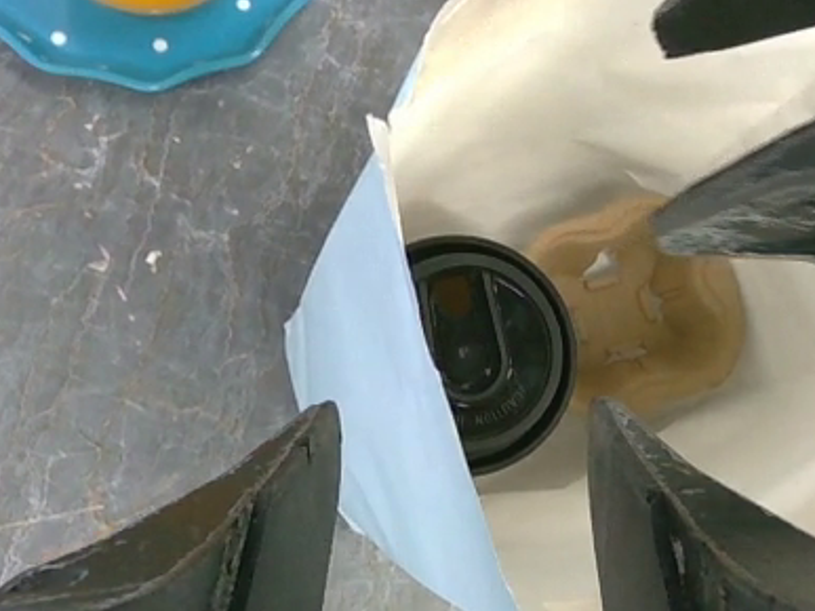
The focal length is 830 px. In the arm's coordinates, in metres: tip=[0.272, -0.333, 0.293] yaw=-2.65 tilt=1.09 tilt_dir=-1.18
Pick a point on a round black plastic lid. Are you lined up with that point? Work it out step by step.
Round black plastic lid: at (493, 317)
Going straight down, the gripper lands at: (435, 429)
Gap right in the picture: about 0.036 m
Gap up in the picture: about 0.048 m
Picture right, in the arm's axes = (cos(yaw), sin(yaw)) = (cos(-2.65), sin(-2.65)) = (-0.882, -0.472)
Picture up, in the arm's axes = (-sin(yaw), cos(yaw)) = (0.472, -0.882)
Move = gap right * picture right + gap up * picture up = 0.036 * (-0.882, -0.472) + 0.048 * (0.472, -0.882) = (-0.009, -0.059) m
Goal = tip + move = (0.272, -0.333) + (-0.009, -0.059) = (0.263, -0.392) m
Length of the move = sqrt((-0.009)^2 + (-0.059)^2) = 0.060 m
Lined up (within 0.02 m)? 0.060 >= 0.02, so no
